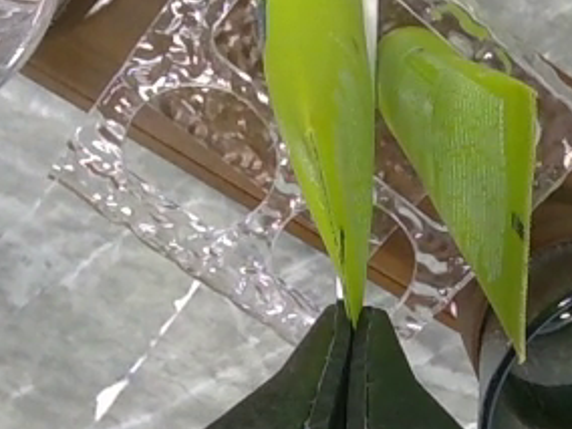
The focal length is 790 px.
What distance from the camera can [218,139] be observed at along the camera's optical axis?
19.6 cm

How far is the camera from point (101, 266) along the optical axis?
1.065 ft

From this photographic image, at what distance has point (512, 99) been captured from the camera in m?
0.121

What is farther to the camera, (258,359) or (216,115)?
(258,359)

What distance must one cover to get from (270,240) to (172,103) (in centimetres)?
4.2

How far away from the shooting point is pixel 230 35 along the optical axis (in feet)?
0.608

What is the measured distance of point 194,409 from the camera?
34.5 centimetres

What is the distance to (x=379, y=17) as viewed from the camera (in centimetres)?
18.0

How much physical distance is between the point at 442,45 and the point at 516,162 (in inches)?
2.19

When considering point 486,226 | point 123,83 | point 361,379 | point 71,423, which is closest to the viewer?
point 361,379

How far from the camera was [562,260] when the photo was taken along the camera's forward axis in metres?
0.198

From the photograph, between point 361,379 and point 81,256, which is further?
point 81,256

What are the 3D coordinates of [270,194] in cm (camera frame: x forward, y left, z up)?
(19.9, 0.3, 0.5)

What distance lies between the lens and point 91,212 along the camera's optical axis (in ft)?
1.038

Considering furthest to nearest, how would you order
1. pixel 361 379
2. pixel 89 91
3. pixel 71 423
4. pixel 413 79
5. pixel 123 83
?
pixel 71 423, pixel 89 91, pixel 123 83, pixel 413 79, pixel 361 379

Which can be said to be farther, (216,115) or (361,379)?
(216,115)

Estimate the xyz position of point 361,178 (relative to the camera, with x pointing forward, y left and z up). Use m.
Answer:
(0.137, -0.013, 0.006)

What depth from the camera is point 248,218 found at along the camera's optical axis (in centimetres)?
20.3

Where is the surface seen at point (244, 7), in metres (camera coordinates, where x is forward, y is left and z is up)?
(0.183, 0.009, 0.047)

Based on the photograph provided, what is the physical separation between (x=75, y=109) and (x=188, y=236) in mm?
120

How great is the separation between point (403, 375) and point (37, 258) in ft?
0.811

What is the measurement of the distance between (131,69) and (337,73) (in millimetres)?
65

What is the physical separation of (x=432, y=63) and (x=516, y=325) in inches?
2.18
